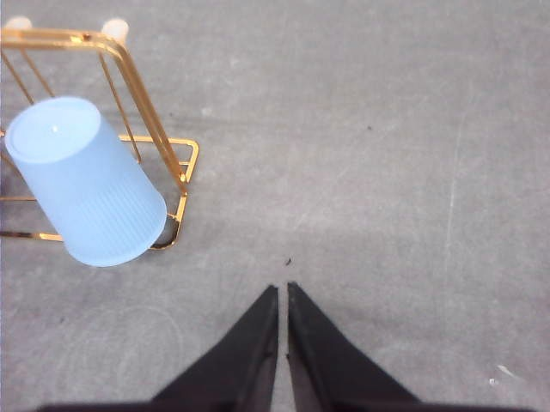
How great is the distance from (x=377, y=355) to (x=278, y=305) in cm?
22.6

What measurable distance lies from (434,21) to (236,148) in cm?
33.2

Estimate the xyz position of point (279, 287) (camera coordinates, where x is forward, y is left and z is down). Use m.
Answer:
(0.333, 0.002, 0.071)

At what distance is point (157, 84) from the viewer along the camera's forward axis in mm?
472

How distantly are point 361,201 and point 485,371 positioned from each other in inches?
6.73

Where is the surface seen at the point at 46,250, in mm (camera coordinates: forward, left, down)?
(358, 216, 42)

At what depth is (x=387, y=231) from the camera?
35.9 cm

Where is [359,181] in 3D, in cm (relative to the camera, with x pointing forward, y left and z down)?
(38.9, -7.7, -2.4)

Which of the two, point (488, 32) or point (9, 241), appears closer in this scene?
point (9, 241)

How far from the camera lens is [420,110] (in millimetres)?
438

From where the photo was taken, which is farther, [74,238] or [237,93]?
[237,93]

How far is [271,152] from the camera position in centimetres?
41.2

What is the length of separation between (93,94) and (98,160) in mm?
271

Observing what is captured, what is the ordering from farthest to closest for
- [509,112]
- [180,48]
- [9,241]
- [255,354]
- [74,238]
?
1. [180,48]
2. [509,112]
3. [9,241]
4. [74,238]
5. [255,354]

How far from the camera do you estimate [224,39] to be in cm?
51.5

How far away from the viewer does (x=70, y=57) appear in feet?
1.65

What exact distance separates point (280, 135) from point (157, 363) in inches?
9.93

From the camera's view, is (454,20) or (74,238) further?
(454,20)

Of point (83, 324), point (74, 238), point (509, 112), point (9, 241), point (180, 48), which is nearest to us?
point (74, 238)

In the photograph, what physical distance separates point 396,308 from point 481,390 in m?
0.08

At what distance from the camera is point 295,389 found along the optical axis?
0.10 m

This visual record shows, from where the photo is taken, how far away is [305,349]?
3.27 inches

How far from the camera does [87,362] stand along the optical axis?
1.001 feet
